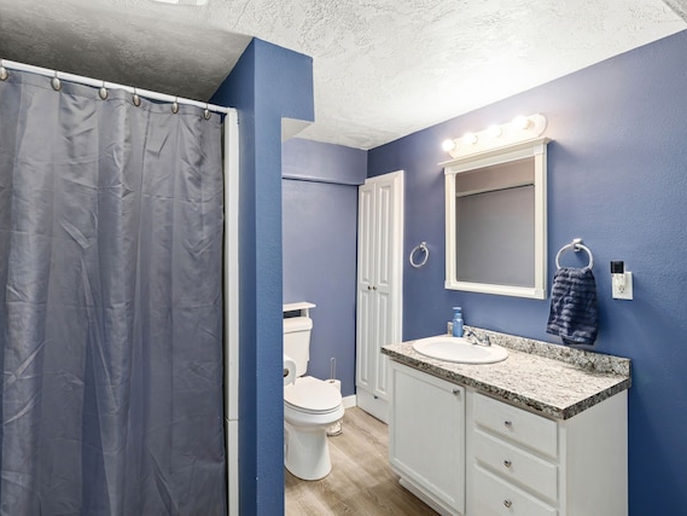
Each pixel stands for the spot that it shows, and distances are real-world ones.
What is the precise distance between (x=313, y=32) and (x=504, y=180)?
1.32 meters

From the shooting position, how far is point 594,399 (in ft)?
4.88

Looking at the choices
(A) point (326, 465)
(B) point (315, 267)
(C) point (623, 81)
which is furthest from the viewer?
(B) point (315, 267)

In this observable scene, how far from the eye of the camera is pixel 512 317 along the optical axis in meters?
2.15

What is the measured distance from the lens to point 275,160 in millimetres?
1549

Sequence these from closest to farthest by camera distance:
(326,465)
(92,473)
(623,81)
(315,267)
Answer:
(92,473) → (623,81) → (326,465) → (315,267)

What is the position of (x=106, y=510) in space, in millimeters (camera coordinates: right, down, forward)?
(-848, 903, 1368)

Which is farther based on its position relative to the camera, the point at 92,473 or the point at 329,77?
the point at 329,77

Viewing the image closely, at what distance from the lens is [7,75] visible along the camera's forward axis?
4.17ft

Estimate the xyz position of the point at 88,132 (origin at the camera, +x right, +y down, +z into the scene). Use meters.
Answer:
(-0.93, -0.46, 1.39)

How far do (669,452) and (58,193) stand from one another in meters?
2.55

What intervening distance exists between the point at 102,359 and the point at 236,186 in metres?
0.84

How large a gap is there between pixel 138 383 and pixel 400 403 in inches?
52.4

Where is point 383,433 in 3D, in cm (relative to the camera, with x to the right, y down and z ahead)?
(29, 129, 282)

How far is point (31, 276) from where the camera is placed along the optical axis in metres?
1.30

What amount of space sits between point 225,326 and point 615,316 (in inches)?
68.4

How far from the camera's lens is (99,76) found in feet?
6.20

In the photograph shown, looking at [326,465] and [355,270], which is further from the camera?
[355,270]

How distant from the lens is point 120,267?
1411mm

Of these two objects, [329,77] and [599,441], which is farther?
[329,77]

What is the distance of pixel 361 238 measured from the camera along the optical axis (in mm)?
3240

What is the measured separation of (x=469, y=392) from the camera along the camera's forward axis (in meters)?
1.74

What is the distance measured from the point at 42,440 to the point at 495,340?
212cm
